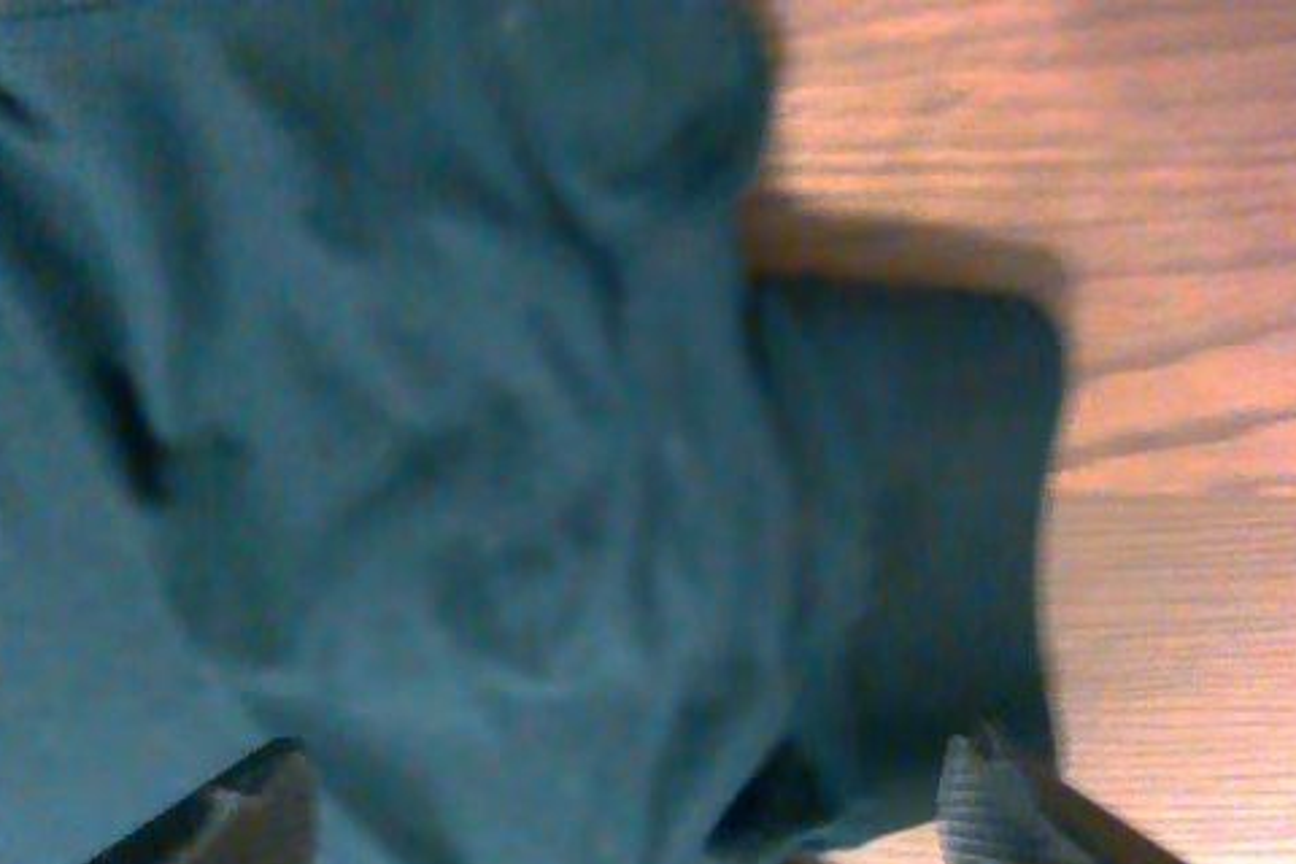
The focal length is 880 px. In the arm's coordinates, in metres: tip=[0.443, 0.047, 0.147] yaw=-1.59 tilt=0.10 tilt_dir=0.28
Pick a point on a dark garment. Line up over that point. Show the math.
Dark garment: pixel (314, 430)
Going straight down, the gripper lands at: (641, 424)
Gap right in the image ≈ -0.093 m
Gap up in the image ≈ -0.004 m
Image right, in the arm's axes = (cos(yaw), sin(yaw)) = (cos(-1.59), sin(-1.59)) = (-0.019, -1.000)
Image up, in the arm's axes = (-sin(yaw), cos(yaw)) = (1.000, -0.019)
Move = gap right * image right + gap up * image up = -0.093 * (-0.019, -1.000) + (-0.004) * (1.000, -0.019) = (-0.002, 0.093) m
Goal = tip + move = (0.443, 0.047) + (-0.002, 0.093) = (0.441, 0.140) m
Distance to move = sqrt((-0.002)^2 + 0.093^2) = 0.093 m
Lined up before moving (within 0.02 m)? 0.093 >= 0.02, so no
